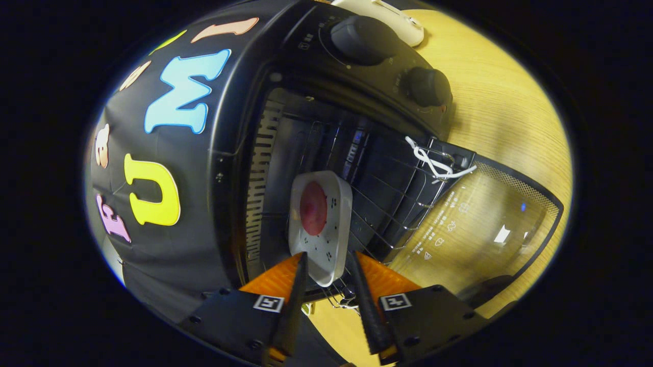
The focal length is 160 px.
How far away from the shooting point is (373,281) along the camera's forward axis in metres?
0.09

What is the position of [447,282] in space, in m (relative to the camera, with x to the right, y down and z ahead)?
(0.117, 0.111, 0.103)

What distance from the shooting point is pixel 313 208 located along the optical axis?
0.22 m

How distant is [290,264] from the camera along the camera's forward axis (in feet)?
0.38

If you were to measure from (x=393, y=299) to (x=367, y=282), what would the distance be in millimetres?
31

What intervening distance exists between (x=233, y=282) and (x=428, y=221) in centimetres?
20.5

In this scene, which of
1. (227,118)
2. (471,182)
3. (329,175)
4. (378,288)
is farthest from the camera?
(329,175)

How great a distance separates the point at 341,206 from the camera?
0.556ft

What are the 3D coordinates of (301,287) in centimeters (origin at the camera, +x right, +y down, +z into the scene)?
(-1.9, 7.3, 8.4)

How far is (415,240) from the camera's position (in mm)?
153

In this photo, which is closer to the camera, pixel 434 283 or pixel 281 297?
pixel 281 297

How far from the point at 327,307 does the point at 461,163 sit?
34.1 cm

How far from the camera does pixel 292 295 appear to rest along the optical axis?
0.227ft

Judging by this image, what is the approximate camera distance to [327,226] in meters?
0.18

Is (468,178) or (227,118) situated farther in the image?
(468,178)

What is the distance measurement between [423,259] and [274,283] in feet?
0.48

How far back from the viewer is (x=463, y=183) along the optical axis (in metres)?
0.12

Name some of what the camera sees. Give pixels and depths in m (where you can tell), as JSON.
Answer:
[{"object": "broad black block", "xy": [232, 318]}, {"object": "ridged orange wedge", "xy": [275, 278], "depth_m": 0.090}, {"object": "square black-and-white marker", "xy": [269, 303]}]
